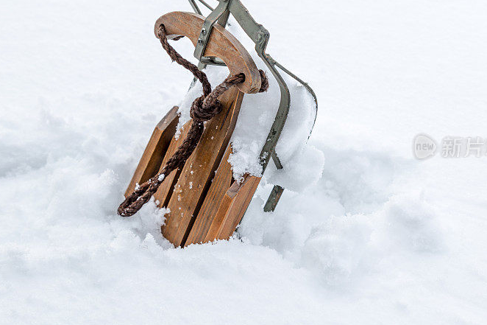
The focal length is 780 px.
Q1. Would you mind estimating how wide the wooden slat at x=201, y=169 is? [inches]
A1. 2.6 inches

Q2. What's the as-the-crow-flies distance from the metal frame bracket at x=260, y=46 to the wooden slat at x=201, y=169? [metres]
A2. 0.331 metres

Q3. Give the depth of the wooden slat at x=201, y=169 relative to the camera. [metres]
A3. 1.760 metres

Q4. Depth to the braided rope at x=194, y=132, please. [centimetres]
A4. 172.2 centimetres

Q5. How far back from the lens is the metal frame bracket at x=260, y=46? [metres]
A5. 1.611 metres

